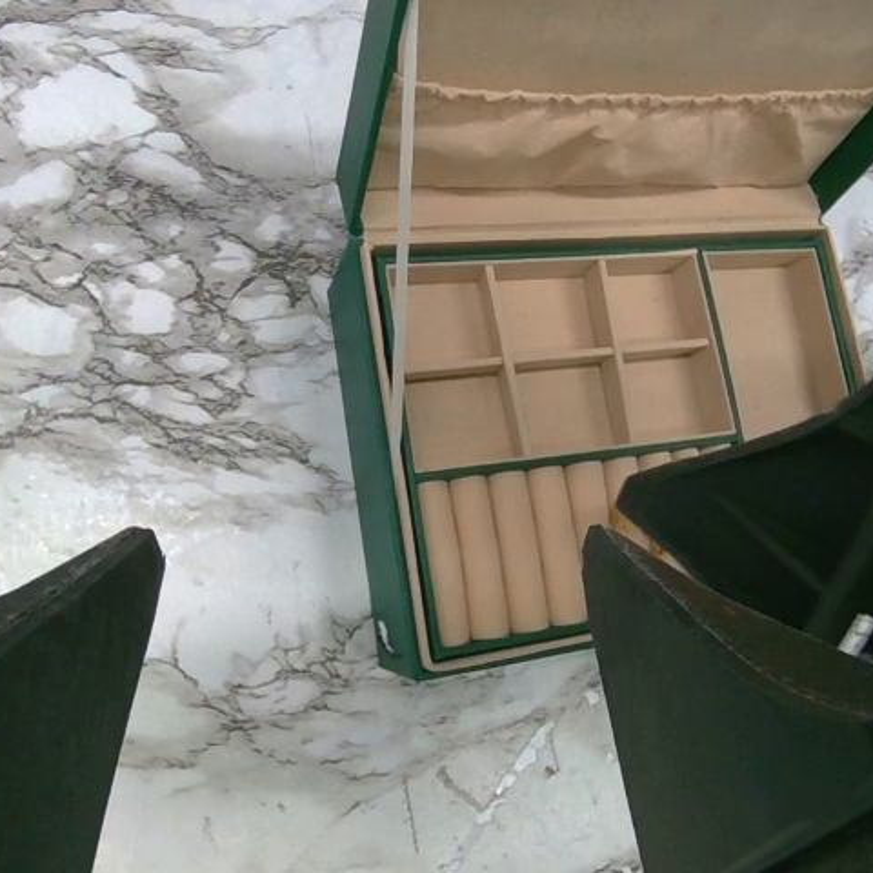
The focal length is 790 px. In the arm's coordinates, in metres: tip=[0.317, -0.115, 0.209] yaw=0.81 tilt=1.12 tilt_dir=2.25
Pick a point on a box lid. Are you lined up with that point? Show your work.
Box lid: at (584, 95)
Spot straight below the gripper: (273, 594)
Offset right in the picture ~ 0.096 m
Offset up in the picture ~ 0.174 m
Picture right, in the arm's axes = (cos(yaw), sin(yaw)) = (cos(0.81), sin(0.81)) = (0.689, 0.724)
Picture up, in the arm's axes = (-sin(yaw), cos(yaw)) = (-0.724, 0.689)
Move = offset right * picture right + offset up * picture up = 0.096 * (0.689, 0.724) + 0.174 * (-0.724, 0.689) = (-0.060, 0.189) m
Goal = tip + move = (0.317, -0.115) + (-0.060, 0.189) = (0.257, 0.074) m
Distance to move = sqrt((-0.060)**2 + 0.189**2) = 0.198 m
Lined up (within 0.02 m)? 0.198 >= 0.02, so no
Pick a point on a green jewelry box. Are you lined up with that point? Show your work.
Green jewelry box: at (639, 135)
Spot straight below the gripper: (273, 594)
Offset right in the picture ~ 0.126 m
Offset up in the picture ~ 0.171 m
Picture right, in the arm's axes = (cos(yaw), sin(yaw)) = (cos(0.81), sin(0.81)) = (0.689, 0.724)
Picture up, in the arm's axes = (-sin(yaw), cos(yaw)) = (-0.724, 0.689)
Move = offset right * picture right + offset up * picture up = 0.126 * (0.689, 0.724) + 0.171 * (-0.724, 0.689) = (-0.037, 0.209) m
Goal = tip + move = (0.317, -0.115) + (-0.037, 0.209) = (0.280, 0.094) m
Distance to move = sqrt((-0.037)**2 + 0.209**2) = 0.212 m
Lined up (within 0.02 m)? 0.212 >= 0.02, so no
